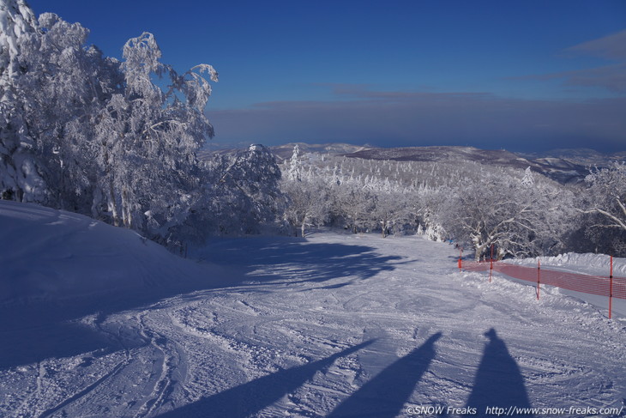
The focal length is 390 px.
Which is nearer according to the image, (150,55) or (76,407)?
(76,407)

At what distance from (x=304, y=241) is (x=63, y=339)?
33414 mm

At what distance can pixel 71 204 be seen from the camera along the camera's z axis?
1853 centimetres

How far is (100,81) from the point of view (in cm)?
1569

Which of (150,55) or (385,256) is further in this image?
(385,256)

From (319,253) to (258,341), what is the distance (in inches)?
890

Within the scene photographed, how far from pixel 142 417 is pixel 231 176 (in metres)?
17.3

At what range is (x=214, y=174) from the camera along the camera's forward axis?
2027 centimetres

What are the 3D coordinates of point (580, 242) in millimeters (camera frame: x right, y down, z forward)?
(18805, 2347, 27031)

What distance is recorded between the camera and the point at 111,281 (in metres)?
9.27

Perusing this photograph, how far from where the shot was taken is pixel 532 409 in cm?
402

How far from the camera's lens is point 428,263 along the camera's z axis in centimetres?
2295

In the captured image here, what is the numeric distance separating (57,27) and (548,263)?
75.7ft

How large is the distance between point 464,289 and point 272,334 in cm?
817

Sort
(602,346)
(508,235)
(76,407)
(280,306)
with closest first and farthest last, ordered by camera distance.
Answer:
(76,407) → (602,346) → (280,306) → (508,235)

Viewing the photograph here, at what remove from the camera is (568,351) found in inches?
235

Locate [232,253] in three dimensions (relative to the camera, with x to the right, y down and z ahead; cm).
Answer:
(-571, 318, 2745)

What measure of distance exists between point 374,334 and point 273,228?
1604 inches

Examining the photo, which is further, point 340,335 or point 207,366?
point 340,335

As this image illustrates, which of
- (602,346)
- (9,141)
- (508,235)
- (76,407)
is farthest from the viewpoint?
(508,235)

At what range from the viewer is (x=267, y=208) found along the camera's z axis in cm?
2217

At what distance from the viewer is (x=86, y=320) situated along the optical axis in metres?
6.36

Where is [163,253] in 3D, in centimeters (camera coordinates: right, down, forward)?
(-503, 150, 1295)
